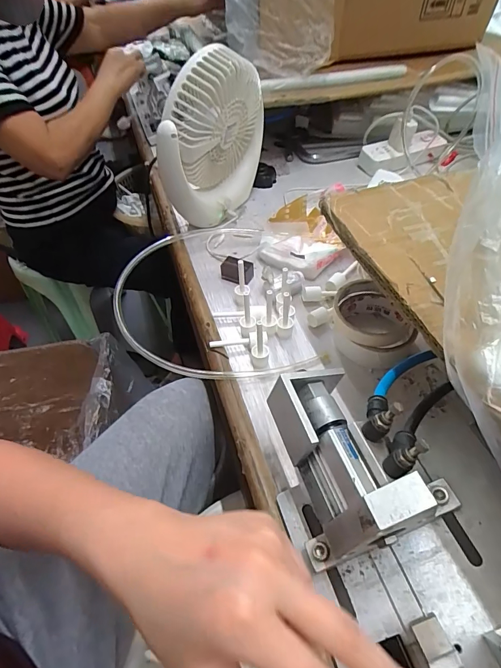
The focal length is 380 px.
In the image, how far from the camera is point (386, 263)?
0.30 metres

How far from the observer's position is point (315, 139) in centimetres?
74.3

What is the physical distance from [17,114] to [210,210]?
345 millimetres

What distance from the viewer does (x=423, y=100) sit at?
69.9cm

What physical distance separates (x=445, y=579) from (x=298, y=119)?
32.86 inches

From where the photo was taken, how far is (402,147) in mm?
642

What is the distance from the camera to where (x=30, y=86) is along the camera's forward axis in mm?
702

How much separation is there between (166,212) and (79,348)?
0.37 m

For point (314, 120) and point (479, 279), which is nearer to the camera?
point (479, 279)

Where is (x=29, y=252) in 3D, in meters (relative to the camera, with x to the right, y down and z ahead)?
(-0.521, -0.193, 0.886)

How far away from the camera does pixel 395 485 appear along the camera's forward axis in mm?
222

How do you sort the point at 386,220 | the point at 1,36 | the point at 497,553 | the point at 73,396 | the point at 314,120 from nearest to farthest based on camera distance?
the point at 497,553, the point at 386,220, the point at 1,36, the point at 314,120, the point at 73,396

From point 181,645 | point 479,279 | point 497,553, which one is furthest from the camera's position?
point 497,553

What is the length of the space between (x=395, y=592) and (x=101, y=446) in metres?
0.32

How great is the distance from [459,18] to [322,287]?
617 millimetres

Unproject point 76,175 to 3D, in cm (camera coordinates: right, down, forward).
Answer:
(-37.6, -34.3, 81.2)

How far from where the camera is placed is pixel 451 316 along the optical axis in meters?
0.22

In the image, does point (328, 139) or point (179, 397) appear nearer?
point (179, 397)

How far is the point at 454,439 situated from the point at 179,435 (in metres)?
0.27

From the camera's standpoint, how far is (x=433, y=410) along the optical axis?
307 mm

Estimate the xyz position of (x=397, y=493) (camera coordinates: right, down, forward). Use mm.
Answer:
(86, 93, 219)

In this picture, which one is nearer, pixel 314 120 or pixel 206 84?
pixel 206 84

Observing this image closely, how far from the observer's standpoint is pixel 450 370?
0.22m
